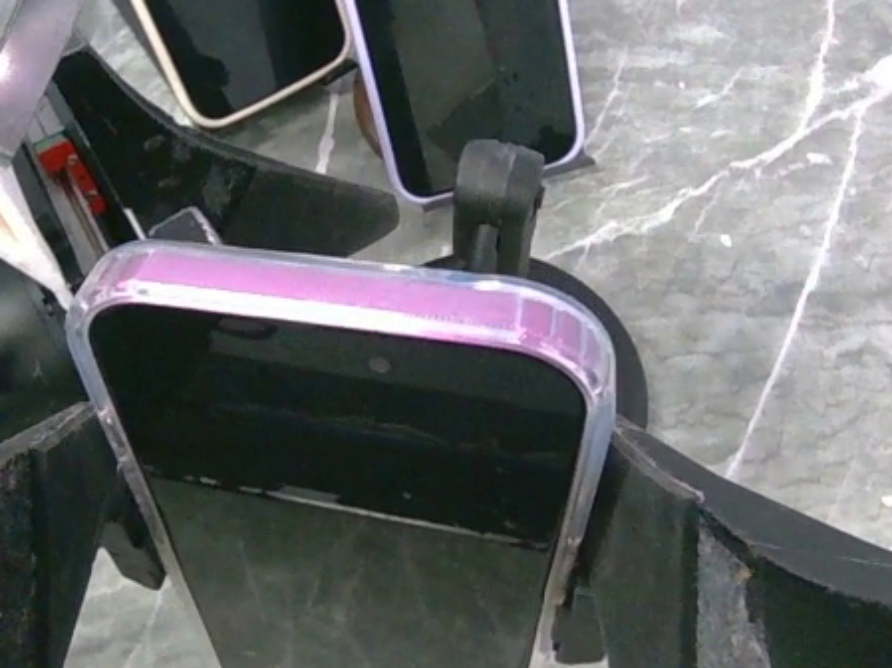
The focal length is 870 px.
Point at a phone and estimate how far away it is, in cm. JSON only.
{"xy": [342, 571], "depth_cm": 14.4}
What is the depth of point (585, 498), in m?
0.121
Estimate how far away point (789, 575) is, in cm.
7.6
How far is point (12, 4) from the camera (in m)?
0.138
